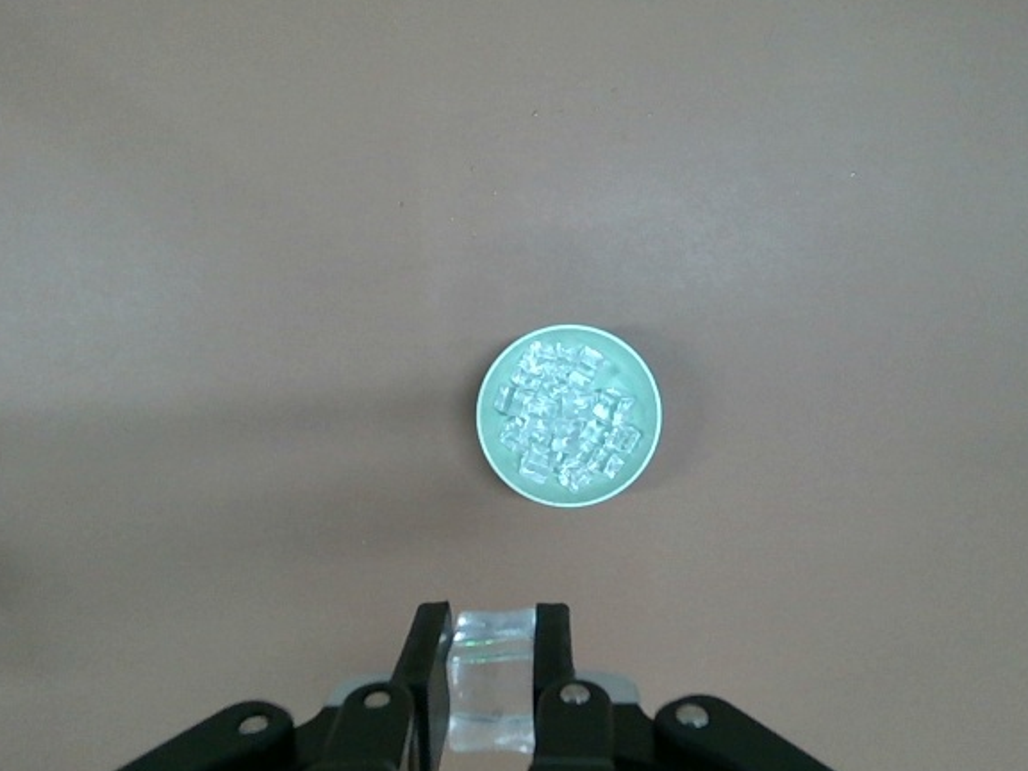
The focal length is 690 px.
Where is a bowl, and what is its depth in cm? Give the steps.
Pixel: (627, 373)
Endpoints: (477, 416), (661, 416)
Size in pixels = 661 - 477 = 184 px
Physical size ≈ 13.7 cm
Depth = focal length * physical size / size in pixels = 690 * 13.7 / 184 = 51.4 cm
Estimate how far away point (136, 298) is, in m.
0.551
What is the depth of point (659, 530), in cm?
56.7
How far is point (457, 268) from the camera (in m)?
0.544
